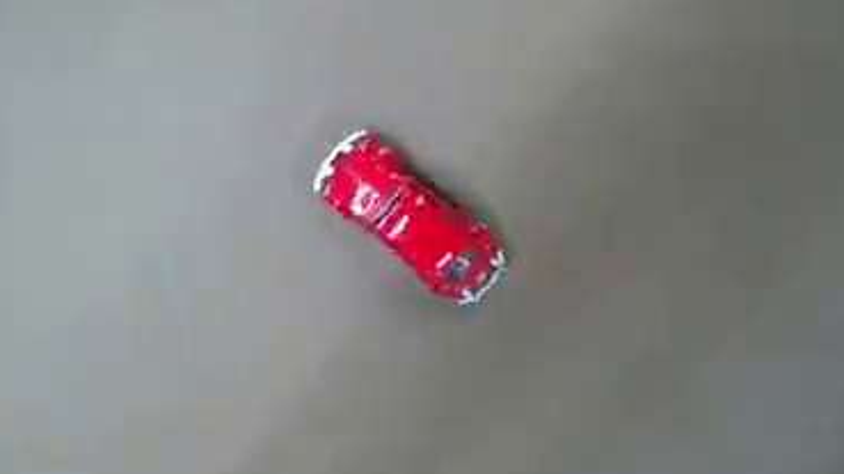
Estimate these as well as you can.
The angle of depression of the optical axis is 80°.
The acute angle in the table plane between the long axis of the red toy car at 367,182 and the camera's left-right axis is 39°.
